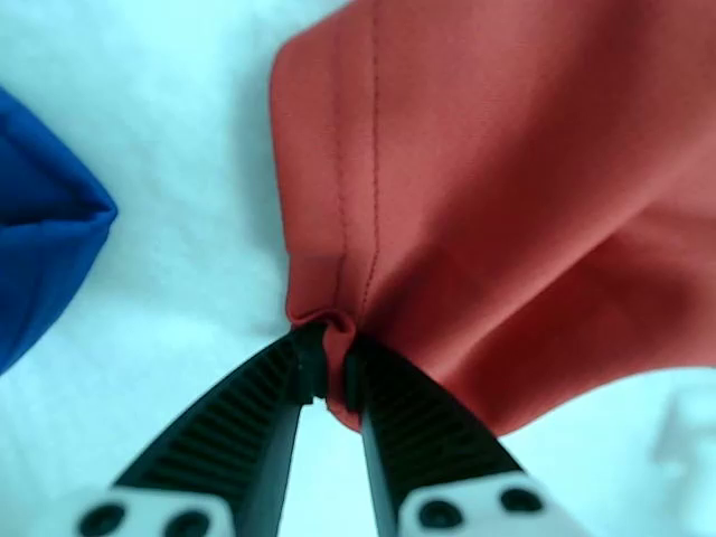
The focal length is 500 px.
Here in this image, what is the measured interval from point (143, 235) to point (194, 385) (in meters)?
0.045

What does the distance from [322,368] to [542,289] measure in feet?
0.183

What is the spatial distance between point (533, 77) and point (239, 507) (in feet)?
0.310

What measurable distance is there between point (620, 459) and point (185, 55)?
15.9 cm

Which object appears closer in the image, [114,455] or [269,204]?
[269,204]

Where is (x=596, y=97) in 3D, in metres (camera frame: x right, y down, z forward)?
(0.048, -0.034, 0.101)

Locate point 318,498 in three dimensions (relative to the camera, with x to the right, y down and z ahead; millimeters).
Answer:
(-13, 72, 159)

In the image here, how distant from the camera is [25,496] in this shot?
157 millimetres

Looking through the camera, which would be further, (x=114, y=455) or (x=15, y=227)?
(x=114, y=455)

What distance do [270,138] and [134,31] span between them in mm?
31

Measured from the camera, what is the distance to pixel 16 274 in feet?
0.326

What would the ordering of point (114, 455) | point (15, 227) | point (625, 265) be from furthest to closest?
point (114, 455)
point (625, 265)
point (15, 227)

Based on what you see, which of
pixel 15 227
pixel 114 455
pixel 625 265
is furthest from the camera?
pixel 114 455

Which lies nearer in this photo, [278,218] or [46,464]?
[278,218]

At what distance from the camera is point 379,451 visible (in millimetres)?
89

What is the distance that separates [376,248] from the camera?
0.115 m

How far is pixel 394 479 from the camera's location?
0.082 meters

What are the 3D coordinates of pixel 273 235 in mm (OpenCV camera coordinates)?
(-19, -8, 116)

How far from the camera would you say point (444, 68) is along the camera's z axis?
0.099 m

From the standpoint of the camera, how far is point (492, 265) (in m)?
0.116

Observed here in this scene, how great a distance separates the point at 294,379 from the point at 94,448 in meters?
0.076

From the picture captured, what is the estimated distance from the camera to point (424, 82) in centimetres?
10.0

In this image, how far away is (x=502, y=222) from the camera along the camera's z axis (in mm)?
113
